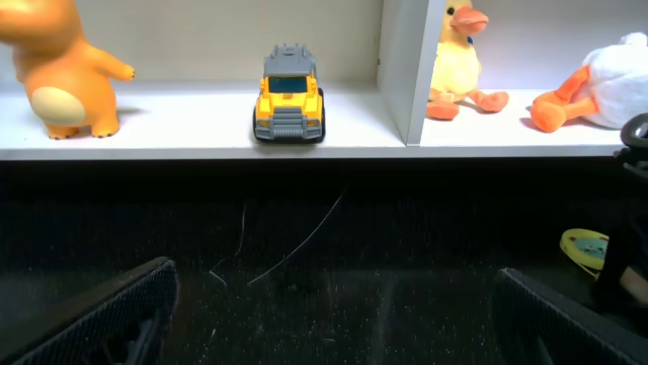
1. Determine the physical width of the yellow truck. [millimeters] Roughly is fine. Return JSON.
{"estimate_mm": 54}
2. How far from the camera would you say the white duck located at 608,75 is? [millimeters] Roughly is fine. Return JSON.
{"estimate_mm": 296}
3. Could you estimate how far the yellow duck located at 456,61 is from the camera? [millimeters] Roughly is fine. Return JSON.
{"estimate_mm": 337}
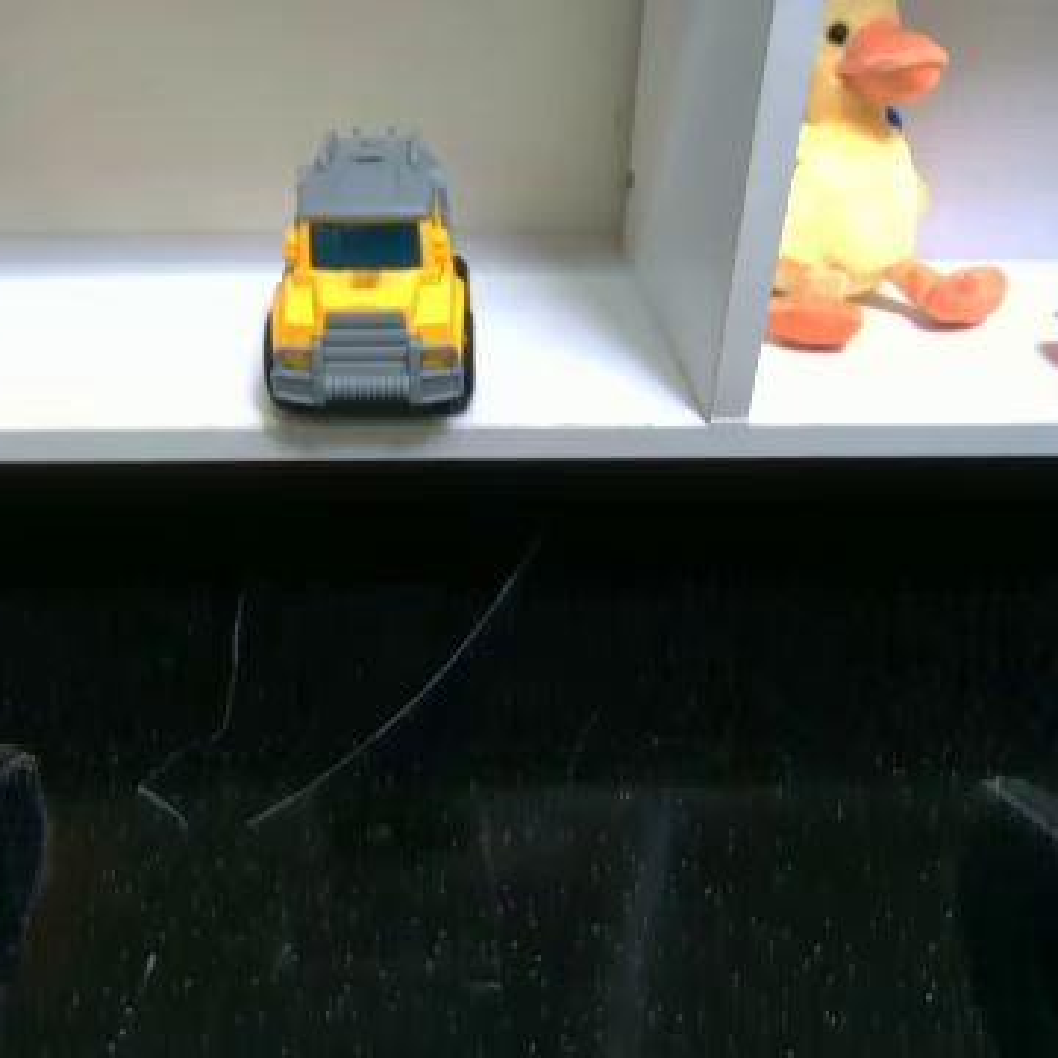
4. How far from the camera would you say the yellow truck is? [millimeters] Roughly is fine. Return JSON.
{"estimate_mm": 282}
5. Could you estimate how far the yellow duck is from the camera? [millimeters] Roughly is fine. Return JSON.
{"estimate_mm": 337}
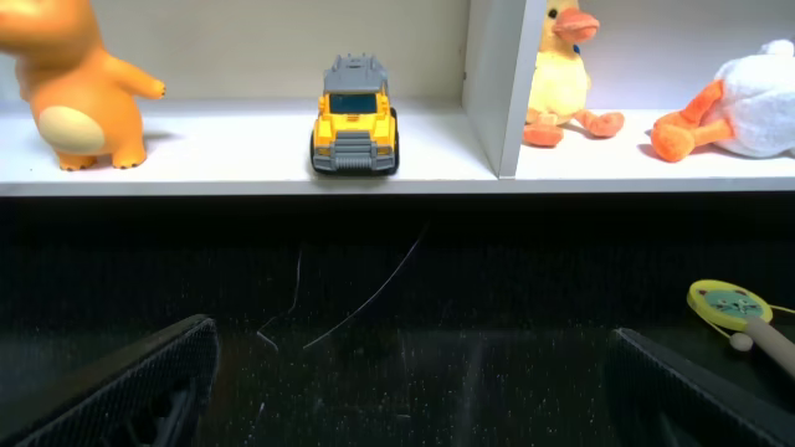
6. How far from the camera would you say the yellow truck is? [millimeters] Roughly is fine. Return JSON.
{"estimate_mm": 280}
